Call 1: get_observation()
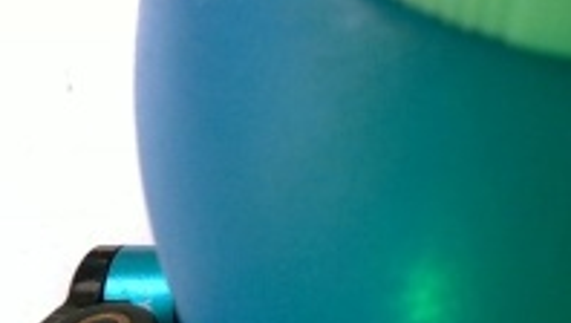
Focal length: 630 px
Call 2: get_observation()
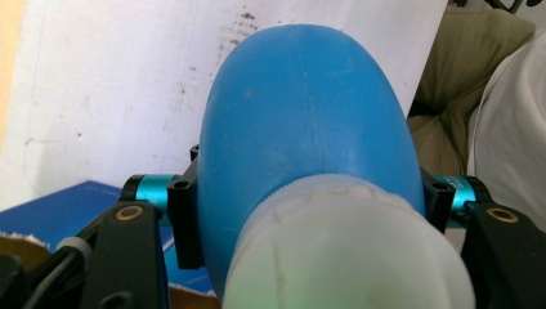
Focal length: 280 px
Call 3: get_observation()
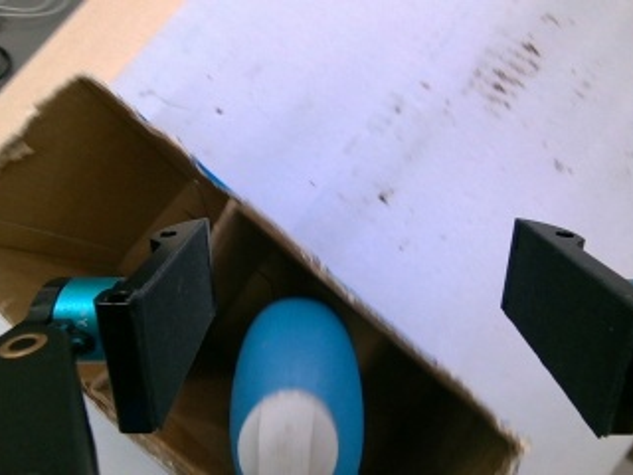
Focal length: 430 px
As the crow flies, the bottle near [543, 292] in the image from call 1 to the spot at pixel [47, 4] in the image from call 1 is 25.0 centimeters.
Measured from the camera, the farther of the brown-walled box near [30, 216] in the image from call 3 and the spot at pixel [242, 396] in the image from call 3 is the brown-walled box near [30, 216] in the image from call 3.
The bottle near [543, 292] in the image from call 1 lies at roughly 5.1 centimeters from the camera.
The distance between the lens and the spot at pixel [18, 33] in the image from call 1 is 25.7 centimeters.
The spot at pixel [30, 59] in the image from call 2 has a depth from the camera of 34.8 centimeters.
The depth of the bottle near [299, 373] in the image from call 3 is 15.6 centimeters.
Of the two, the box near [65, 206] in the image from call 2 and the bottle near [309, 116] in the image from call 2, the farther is the box.
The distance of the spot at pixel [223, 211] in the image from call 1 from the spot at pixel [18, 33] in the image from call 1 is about 21.9 centimeters.
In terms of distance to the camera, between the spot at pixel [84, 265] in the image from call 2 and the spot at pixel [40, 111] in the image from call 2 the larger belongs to the spot at pixel [40, 111] in the image from call 2.
